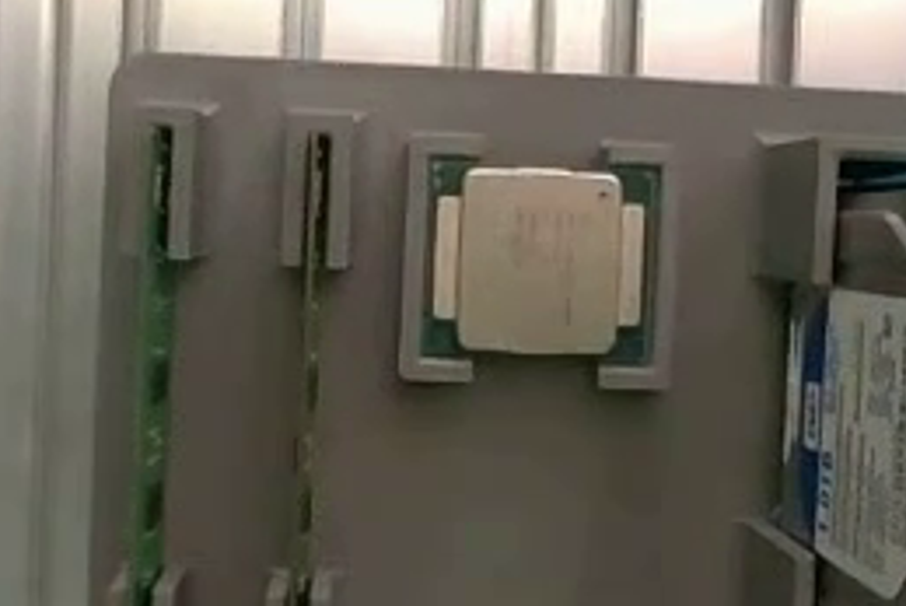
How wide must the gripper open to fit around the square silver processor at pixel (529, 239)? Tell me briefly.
Something like 4.4 centimeters.
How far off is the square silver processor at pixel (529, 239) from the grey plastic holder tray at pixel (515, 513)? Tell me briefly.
Around 6.8 centimeters.
